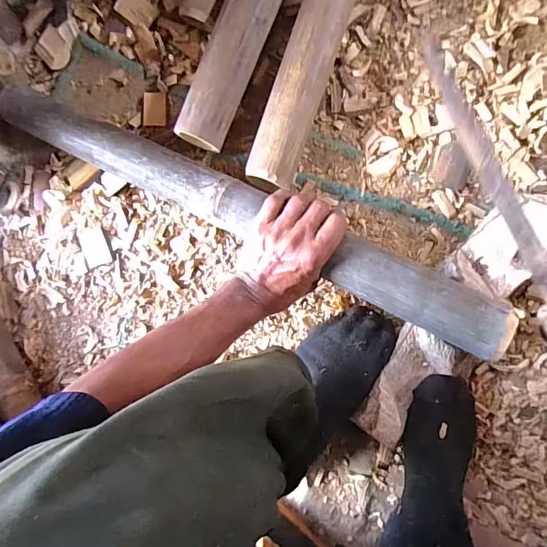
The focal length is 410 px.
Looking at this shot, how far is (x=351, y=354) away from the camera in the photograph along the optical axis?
478mm

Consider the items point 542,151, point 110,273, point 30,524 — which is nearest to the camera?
point 30,524

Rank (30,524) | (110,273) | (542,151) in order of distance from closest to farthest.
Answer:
(30,524) < (542,151) < (110,273)

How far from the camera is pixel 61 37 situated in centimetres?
57.5

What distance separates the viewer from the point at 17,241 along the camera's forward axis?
578mm

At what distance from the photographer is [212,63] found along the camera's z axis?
48.2 cm

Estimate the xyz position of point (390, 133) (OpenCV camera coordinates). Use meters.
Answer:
(0.149, -0.178, 0.529)

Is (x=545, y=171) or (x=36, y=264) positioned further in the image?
(x=36, y=264)

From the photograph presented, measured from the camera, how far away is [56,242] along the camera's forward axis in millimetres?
573

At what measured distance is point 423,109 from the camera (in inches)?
20.53

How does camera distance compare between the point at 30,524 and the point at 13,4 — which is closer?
the point at 30,524

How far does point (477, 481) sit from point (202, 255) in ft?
1.455

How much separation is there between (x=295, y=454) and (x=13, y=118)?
0.558m

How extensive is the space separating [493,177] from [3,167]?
0.666 meters

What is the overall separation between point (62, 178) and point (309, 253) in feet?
1.227

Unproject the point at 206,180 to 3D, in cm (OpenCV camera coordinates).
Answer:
(-7.7, -10.7, 47.9)

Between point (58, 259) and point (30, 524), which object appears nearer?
point (30, 524)

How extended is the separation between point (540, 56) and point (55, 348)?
728 mm

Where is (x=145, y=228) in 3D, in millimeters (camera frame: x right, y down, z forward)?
(-174, -61, 563)

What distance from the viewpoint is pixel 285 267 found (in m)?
0.436

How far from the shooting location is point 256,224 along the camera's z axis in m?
0.449

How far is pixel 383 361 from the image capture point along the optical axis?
1.543 ft

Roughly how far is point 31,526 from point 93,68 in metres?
0.607
